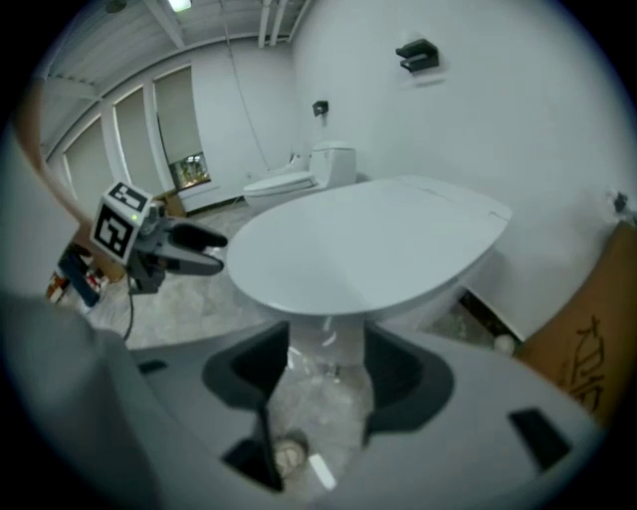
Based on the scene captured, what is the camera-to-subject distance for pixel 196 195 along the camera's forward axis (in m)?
1.957

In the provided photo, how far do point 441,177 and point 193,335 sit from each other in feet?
4.479

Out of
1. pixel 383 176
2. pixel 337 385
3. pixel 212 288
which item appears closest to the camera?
pixel 337 385

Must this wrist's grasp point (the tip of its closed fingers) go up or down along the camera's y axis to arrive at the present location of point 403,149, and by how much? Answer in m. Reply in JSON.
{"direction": "up", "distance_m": 0.585}

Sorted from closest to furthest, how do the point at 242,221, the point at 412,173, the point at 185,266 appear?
the point at 185,266 < the point at 412,173 < the point at 242,221

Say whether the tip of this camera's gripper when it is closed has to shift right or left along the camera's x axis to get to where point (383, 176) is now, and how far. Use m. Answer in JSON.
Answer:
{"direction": "right", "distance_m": 0.393}

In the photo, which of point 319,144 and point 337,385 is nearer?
point 337,385

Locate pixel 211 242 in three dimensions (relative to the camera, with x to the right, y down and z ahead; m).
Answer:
(-0.202, -0.014, 0.233)

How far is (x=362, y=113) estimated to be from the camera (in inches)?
31.02

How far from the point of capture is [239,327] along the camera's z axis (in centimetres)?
57.5

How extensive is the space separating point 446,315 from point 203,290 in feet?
4.309

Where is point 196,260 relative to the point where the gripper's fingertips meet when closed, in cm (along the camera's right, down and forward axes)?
(-16.3, -3.9, 5.8)

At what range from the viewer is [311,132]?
5.431 feet

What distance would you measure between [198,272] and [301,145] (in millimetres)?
2584

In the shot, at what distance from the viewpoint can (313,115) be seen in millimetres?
1439

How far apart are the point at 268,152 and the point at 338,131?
1429 mm

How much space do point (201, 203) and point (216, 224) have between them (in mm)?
949

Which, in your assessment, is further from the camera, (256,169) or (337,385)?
(256,169)

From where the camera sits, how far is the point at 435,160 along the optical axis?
51.7 cm

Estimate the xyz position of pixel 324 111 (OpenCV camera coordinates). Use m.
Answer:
(0.017, -1.373, 1.158)

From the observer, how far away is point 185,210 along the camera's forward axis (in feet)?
6.514

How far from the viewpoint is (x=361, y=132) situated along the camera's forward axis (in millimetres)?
883

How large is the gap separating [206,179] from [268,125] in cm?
132.7

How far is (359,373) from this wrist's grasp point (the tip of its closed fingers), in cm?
48.6

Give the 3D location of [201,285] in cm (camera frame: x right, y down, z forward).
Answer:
(-77.6, 22.5, 78.6)

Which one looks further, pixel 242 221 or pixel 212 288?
pixel 242 221

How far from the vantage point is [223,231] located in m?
1.429
